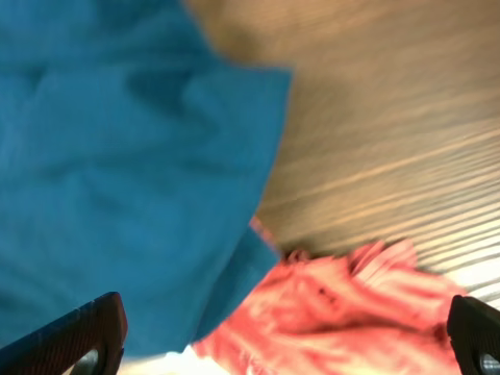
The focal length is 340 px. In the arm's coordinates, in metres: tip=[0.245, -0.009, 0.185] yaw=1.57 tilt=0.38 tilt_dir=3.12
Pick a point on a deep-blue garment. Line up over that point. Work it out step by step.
Deep-blue garment: at (122, 128)
Spot straight below the gripper: (293, 215)
Error right in the picture ≈ -0.141 m
Error up in the picture ≈ 0.073 m
Picture right, in the arm's axes = (cos(yaw), sin(yaw)) = (cos(1.57), sin(1.57)) = (0.001, 1.000)
Picture up, in the arm's axes = (-sin(yaw), cos(yaw)) = (-1.000, 0.001)
Move = error right * picture right + error up * picture up = -0.141 * (0.001, 1.000) + 0.073 * (-1.000, 0.001) = (-0.073, -0.141) m
Goal = tip + move = (0.245, -0.009) + (-0.073, -0.141) = (0.172, -0.150) m
Distance to move = sqrt((-0.073)^2 + (-0.141)^2) = 0.159 m
Lined up already (within 0.02 m)? 0.159 >= 0.02, so no
